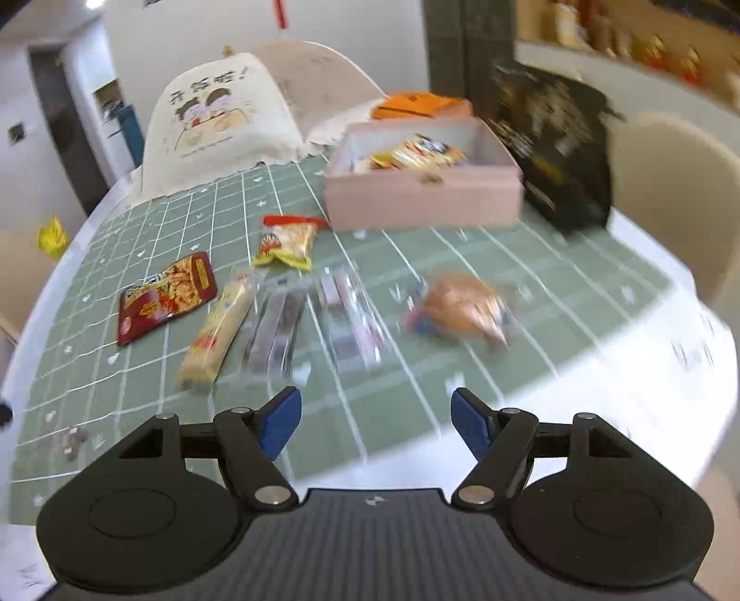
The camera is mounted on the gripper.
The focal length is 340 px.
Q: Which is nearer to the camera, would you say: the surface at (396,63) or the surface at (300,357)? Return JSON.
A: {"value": "surface at (300,357)"}
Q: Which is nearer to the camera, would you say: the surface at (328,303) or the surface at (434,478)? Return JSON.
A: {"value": "surface at (434,478)"}
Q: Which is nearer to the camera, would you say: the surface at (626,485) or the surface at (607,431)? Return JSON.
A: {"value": "surface at (626,485)"}
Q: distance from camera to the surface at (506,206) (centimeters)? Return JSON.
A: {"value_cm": 32.6}
